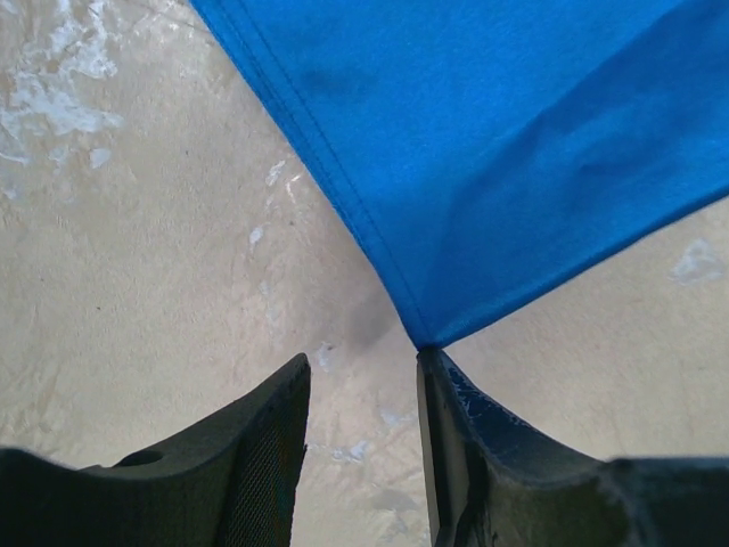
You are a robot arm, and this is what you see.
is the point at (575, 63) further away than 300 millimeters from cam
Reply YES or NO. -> NO
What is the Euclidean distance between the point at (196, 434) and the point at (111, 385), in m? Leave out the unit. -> 0.129
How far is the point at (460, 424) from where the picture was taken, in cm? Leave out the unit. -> 9.1
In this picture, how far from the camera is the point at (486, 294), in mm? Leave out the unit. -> 163
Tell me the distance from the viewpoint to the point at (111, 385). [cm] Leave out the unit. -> 19.7
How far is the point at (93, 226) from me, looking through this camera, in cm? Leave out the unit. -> 16.8
